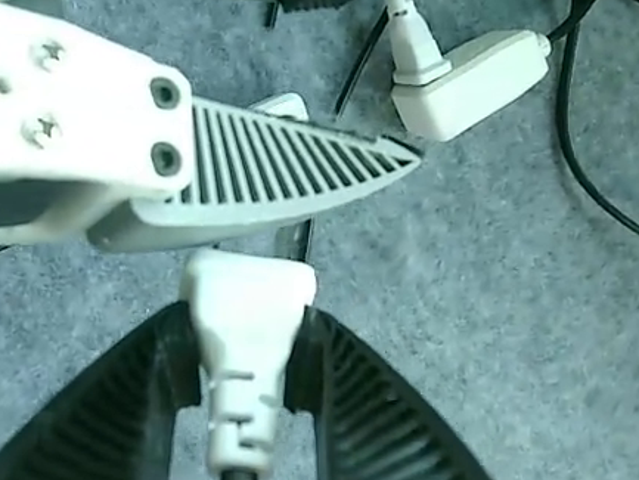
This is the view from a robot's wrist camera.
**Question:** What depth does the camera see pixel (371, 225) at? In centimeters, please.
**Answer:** Approximately 26.1 cm

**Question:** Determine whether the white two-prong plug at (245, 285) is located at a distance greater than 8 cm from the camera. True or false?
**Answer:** True

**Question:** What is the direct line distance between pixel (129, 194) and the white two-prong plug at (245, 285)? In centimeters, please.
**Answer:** Approximately 2.8 cm

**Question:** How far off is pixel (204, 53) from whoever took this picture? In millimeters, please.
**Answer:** Approximately 229 mm

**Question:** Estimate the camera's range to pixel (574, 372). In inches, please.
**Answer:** Approximately 12.0 in

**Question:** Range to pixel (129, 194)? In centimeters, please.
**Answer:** Approximately 11.0 cm

